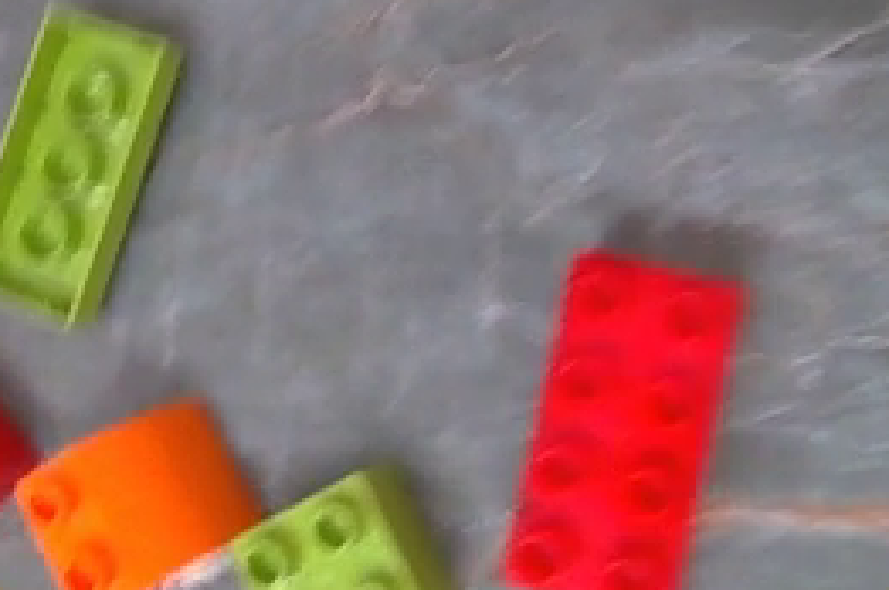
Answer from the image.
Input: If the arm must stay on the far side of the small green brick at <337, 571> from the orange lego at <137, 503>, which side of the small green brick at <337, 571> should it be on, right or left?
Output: right
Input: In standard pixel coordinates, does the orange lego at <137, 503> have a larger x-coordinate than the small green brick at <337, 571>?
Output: no
